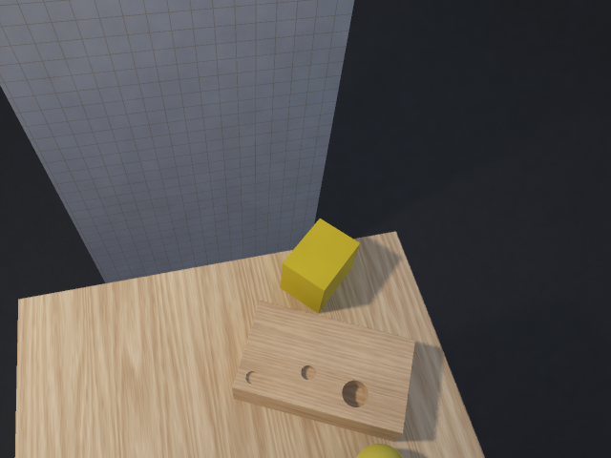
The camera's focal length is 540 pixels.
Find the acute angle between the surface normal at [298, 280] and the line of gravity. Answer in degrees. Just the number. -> 89
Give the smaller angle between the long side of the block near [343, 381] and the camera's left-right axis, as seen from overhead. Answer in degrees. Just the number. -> 14
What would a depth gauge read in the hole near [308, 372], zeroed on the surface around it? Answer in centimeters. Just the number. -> 0.7
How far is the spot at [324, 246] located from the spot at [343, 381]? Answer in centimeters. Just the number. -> 16.7
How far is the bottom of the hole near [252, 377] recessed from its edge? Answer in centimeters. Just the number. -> 0.4
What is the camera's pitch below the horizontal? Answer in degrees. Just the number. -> 58
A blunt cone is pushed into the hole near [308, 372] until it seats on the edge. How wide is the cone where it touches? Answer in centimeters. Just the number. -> 1.7
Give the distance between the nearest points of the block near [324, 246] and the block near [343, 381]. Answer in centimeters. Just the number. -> 2.2
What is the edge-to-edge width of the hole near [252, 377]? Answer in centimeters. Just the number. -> 1.5
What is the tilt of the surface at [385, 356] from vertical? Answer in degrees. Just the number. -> 90
